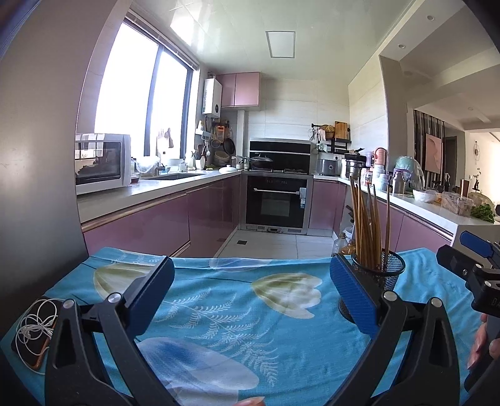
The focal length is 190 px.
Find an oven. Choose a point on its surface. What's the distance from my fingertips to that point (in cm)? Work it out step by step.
Where the fingertips would meet: at (251, 251), depth ≈ 13.1 cm
Oven: at (277, 200), depth ≈ 245.6 cm
Forward = object depth - fingertip depth = 245.6 - 13.1 = 232.5 cm
Right of the fingertips ≈ 32.4 cm
Down from the fingertips ≈ -4.5 cm
Total distance = sqrt(forward^2 + right^2 + down^2) = sqrt(232.5^2 + 32.4^2 + (-4.5)^2) = 234.8 cm
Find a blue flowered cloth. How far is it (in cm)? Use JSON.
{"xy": [237, 329], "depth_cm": 22.2}
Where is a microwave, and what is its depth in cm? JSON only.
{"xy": [101, 155], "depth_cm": 61.3}
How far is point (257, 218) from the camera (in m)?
2.549
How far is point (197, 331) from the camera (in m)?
0.208
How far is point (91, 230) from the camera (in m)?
0.440
